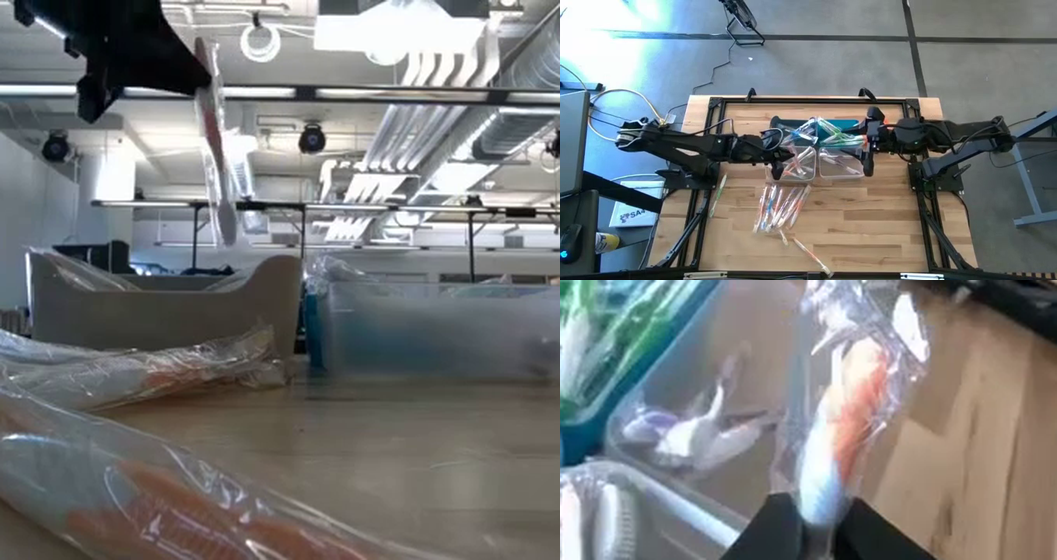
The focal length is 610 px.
> Depth reading at the orange-handled toothbrush @ [843, 423]?
(a) 9.6cm
(b) 4.9cm
(a) 9.6cm
> camera to the green toothbrushes @ [585, 303] distance pls
(a) 34.1cm
(b) 18.9cm
(a) 34.1cm
> how far the orange-handled toothbrush @ [843, 423] from the green toothbrushes @ [585, 303]
(a) 13.2cm
(b) 28.7cm
(b) 28.7cm
> what depth is the surface at [978, 558] at
(a) 6.3cm
(b) 22.0cm
(c) 41.1cm
(d) 11.7cm
(c) 41.1cm
> Tell me which of the surface at [1005, 303] and the surface at [995, 464] is more distant from the lens.
(a) the surface at [1005, 303]
(b) the surface at [995, 464]
(a) the surface at [1005, 303]
> Guess how far the surface at [698, 324] is from the lens.
(a) 37.1cm
(b) 4.9cm
(c) 18.9cm
(d) 9.6cm
(a) 37.1cm
> Say the depth of the surface at [573, 433].
(a) 149.5cm
(b) 28.2cm
(c) 85.7cm
(d) 49.1cm
(b) 28.2cm
> How far is the surface at [698, 324] away from the surface at [978, 558]?
(a) 23.9cm
(b) 11.1cm
(a) 23.9cm
